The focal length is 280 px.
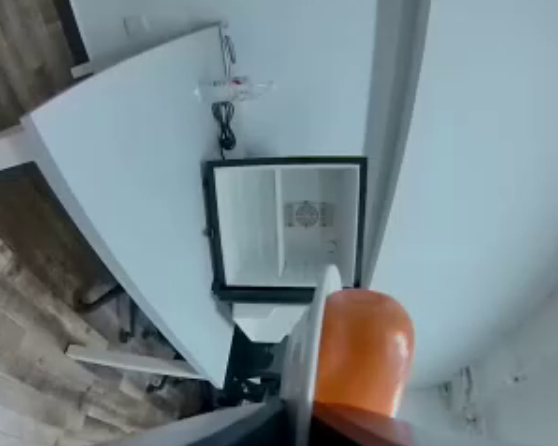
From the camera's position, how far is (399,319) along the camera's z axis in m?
0.108

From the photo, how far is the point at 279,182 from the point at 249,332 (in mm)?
552

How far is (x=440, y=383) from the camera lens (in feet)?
9.521

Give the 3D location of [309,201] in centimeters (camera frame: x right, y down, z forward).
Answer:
(11.1, -7.9, 101.5)

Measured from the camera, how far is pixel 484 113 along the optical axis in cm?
97.5

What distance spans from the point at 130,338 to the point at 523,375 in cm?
313.4

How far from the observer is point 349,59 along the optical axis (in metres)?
1.039

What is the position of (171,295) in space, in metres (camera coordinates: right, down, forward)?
(-0.254, 0.165, 0.625)

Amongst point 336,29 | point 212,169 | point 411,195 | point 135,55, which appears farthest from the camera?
point 411,195

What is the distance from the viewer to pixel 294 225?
3.407 ft

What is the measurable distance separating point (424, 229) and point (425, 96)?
2.352 feet

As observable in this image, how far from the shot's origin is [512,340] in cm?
200.3

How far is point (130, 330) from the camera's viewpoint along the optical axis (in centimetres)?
142.1

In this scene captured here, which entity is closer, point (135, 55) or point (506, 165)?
point (135, 55)

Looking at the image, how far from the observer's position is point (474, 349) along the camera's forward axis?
2243mm

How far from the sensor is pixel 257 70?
3.621 feet

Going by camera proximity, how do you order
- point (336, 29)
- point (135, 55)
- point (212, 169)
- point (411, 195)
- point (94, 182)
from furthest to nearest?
point (411, 195), point (336, 29), point (212, 169), point (135, 55), point (94, 182)

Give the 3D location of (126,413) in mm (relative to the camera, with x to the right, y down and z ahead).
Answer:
(-911, 1081, 1313)

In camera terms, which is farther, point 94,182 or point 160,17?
point 160,17

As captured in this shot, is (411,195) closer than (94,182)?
No

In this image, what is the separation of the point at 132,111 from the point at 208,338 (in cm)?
66.5

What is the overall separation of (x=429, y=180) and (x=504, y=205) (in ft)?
1.557

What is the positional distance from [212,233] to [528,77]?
1339mm
